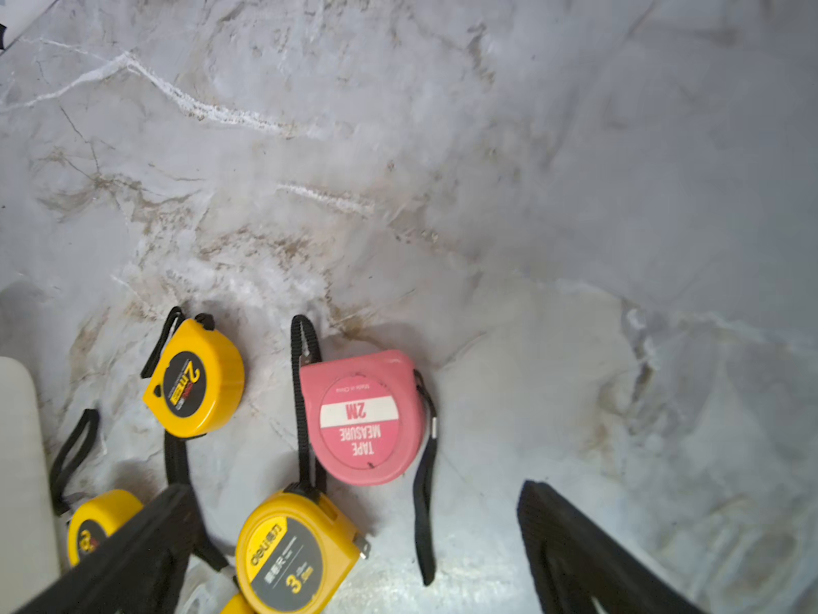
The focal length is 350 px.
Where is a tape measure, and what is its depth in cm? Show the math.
Location: (109, 510)
Edges: (67, 545), (128, 492)
Apparent size = sqrt((128 - 67)**2 + (545 - 492)**2) = 81 px
Physical size ~ 4.9 cm
Depth = focal length * physical size / apparent size = 350 * 4.9 / 81 = 21.2 cm
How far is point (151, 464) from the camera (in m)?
0.24
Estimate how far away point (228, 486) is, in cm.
21.3
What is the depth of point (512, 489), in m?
0.16
